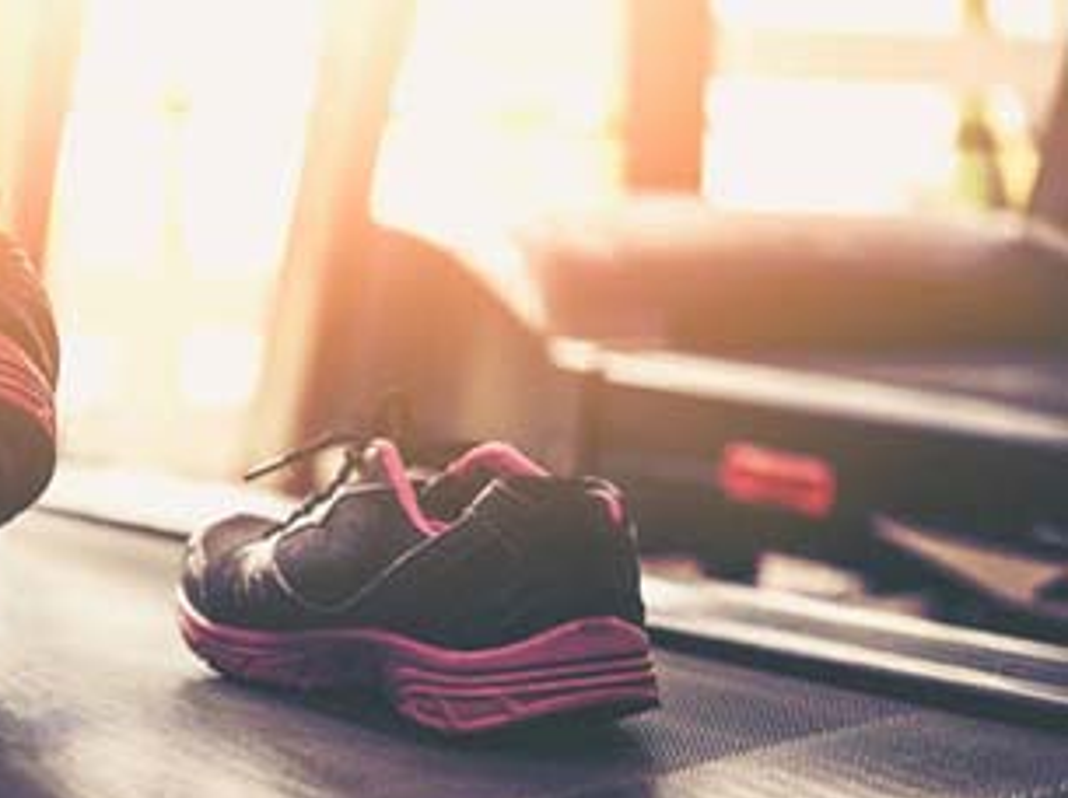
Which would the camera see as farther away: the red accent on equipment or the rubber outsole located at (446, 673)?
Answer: red accent on equipment
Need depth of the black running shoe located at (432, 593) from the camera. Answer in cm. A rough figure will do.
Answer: 154
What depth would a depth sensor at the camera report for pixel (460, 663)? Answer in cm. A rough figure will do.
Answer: 154
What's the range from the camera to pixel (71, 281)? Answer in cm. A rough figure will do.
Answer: 351
